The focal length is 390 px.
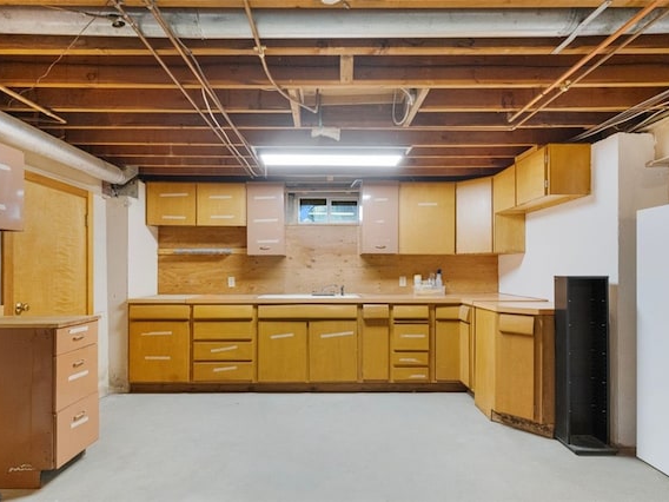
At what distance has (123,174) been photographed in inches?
143

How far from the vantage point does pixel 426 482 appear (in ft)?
7.27

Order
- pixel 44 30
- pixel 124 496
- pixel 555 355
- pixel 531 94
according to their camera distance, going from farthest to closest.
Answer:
pixel 555 355 > pixel 531 94 > pixel 124 496 > pixel 44 30

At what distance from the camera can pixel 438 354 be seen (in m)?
3.79

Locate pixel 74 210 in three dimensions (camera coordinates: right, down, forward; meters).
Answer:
(-2.22, -0.35, 3.27)

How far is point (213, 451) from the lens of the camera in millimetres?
2545

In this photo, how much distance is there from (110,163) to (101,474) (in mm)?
2590

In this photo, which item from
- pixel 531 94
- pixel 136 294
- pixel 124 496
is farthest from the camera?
pixel 136 294

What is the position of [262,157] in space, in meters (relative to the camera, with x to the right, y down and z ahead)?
(-0.59, -0.77, 3.17)

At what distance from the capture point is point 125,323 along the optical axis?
12.1 feet

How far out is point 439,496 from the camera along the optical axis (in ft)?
6.83

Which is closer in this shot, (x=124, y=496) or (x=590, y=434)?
(x=124, y=496)

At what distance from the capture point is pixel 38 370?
2142 millimetres

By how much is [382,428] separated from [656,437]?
1.67m

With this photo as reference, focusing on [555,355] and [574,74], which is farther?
[555,355]

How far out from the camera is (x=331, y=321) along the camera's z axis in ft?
12.4

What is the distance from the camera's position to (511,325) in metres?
2.97

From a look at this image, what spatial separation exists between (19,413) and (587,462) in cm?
337

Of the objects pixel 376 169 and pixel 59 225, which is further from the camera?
pixel 376 169

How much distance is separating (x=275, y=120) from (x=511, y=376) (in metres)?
2.55

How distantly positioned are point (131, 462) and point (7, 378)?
0.87 meters

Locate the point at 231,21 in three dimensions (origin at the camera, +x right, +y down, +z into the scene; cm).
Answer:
(-42, -93, 157)

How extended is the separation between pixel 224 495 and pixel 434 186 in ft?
10.9
